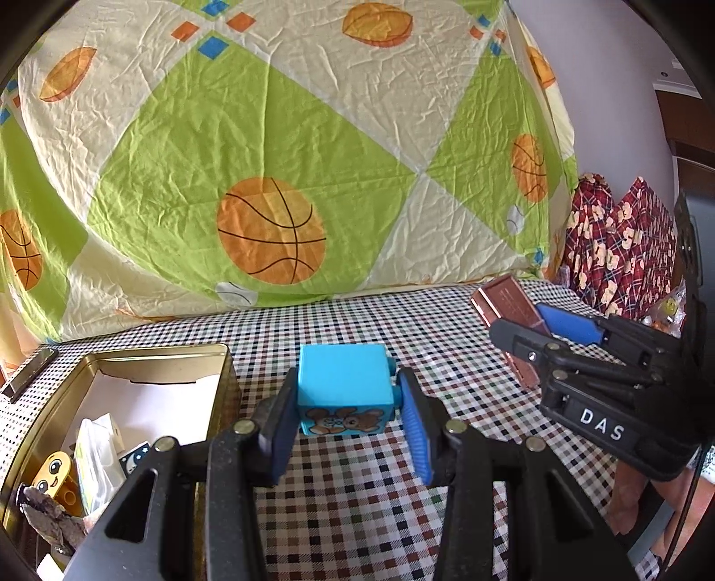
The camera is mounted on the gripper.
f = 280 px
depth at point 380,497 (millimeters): 148
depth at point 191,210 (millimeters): 311
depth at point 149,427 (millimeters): 180
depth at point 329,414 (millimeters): 101
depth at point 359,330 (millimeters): 363
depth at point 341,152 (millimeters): 346
